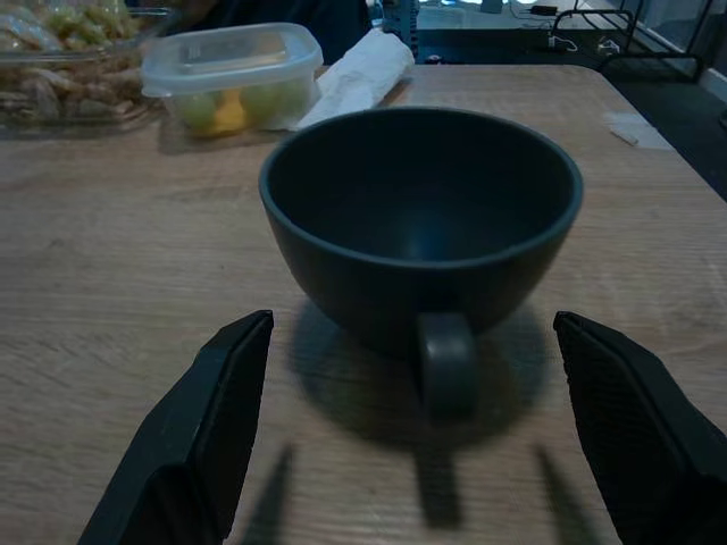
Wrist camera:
**Question:** Need depth of the dark cup at <422, 221> from the camera. (Use "N/A" if it's out of view.)
**Answer:** Roughly 19.2 cm.

**Question:** Give me the range from the camera to the spot at pixel <496, 451>.
**Answer:** Roughly 14.5 cm.

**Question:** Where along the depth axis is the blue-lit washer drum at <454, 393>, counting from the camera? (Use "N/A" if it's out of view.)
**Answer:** N/A

